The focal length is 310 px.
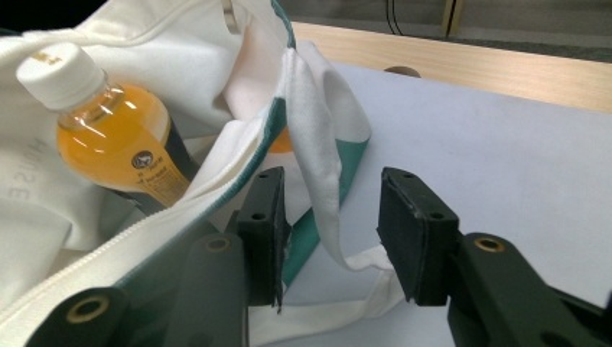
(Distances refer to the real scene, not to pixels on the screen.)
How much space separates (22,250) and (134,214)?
7.3cm

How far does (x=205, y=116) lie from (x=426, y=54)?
0.290m

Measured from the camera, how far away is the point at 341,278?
229 mm

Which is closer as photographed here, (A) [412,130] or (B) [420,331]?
(B) [420,331]

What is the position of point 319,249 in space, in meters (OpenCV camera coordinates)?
(0.011, 0.059, 0.242)

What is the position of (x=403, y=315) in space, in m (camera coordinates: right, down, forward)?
(0.065, 0.095, 0.208)

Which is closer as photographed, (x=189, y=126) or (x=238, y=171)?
(x=238, y=171)

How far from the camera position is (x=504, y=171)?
25.5 cm

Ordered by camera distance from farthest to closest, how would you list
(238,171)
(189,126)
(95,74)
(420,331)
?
(189,126) > (420,331) > (95,74) > (238,171)

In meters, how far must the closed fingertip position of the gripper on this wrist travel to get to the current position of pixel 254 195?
0.034

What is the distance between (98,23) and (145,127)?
9.7 centimetres

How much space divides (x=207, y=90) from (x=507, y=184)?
0.786ft

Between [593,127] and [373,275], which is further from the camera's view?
[593,127]

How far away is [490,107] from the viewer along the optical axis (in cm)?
29.5

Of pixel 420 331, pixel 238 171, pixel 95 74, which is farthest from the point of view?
pixel 420 331

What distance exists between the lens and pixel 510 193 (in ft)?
0.799

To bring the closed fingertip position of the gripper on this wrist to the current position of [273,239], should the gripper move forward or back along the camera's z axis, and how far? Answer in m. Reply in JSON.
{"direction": "back", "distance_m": 0.037}

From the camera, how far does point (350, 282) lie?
226 mm

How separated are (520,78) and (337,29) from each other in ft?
0.784

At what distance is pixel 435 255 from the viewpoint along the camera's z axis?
0.074 metres

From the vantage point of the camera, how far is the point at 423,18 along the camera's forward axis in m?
1.471

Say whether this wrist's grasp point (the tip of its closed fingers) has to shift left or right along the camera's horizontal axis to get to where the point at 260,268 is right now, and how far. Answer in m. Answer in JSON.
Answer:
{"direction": "left", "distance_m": 0.020}

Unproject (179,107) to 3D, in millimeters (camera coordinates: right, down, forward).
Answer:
(-88, -46, 220)

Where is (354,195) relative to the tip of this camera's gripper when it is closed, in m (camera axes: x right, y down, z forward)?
(0.032, 0.013, 0.154)

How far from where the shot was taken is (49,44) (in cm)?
18.1

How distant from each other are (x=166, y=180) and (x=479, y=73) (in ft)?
1.122

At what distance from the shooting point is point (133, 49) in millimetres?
205
